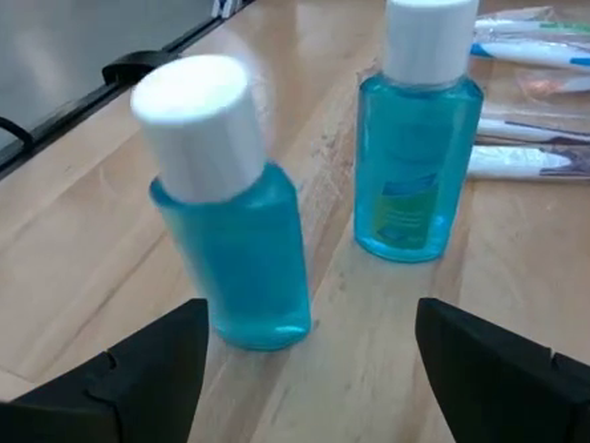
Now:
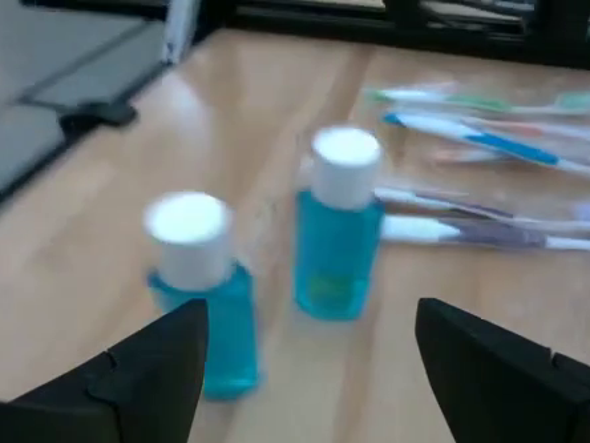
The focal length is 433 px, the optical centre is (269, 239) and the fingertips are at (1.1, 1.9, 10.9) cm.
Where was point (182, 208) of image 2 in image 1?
[185, 71]
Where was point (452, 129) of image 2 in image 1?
[553, 54]
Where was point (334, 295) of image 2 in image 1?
[406, 228]
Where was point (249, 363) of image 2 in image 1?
[296, 308]
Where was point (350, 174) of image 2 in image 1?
[433, 23]
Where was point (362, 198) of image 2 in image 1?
[450, 68]
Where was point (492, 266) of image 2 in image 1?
out of view
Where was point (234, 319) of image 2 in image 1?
[269, 246]
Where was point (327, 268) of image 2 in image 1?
[398, 188]
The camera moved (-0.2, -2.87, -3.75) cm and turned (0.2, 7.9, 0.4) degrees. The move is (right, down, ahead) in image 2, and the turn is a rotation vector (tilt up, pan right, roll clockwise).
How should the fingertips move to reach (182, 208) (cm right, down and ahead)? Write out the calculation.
Match in image 1: (185, 71)
Lens distortion: small
With the camera's turn undone = (185, 71) rotated by (-0.2, -7.9, -0.4) degrees = (120, 67)
Disparity in y = 67 - 208 = -141 px
Pixels from centre = 67 - 239 = -172 px
Depth = (focal length * move down - pixels from centre * move ahead) / disparity = (433 * (-2.87) - (-172) * (-3.75)) / (-141) = (-1242.71 - 645) / (-141) = -1887.71 / (-141) = 13.4 cm
Right of the camera = (x - centre x) * depth / focal length = (182 - 269) * 13.4 / 433 = -2.7 cm
Down from the camera = (y - centre y) * depth / focal length = (208 - 239) * 13.4 / 433 = -1.0 cm
Offset = (right, down, depth) - fingertips = (-2.7, -1.0, 13.4) - (1.1, 1.9, 10.9) = (-3.8, -2.9, 2.5) cm
If I closed now, would that point be between the fingertips? no
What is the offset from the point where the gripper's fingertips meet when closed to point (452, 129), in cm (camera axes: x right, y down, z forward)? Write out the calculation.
Match in image 1: (553, 54)
Lens distortion: small
With the camera's turn undone = (553, 54) rotated by (-0.2, -7.9, -0.4) degrees = (473, 68)
Disparity in y = 68 - 129 = -61 px
Pixels from centre = 68 - 239 = -171 px
Depth = (focal length * move down - pixels from centre * move ahead) / disparity = (433 * (-2.87) - (-171) * (-3.75)) / (-61) = (-1242.71 - 641.25) / (-61) = -1883.96 / (-61) = 30.9 cm
Right of the camera = (x - centre x) * depth / focal length = (452 - 269) * 30.9 / 433 = 13.1 cm
Down from the camera = (y - centre y) * depth / focal length = (129 - 239) * 30.9 / 433 = -7.8 cm
Offset = (right, down, depth) - fingertips = (13.1, -7.8, 30.9) - (1.1, 1.9, 10.9) = (12.0, -9.7, 20.0) cm
If I closed now, would that point be between the fingertips? no
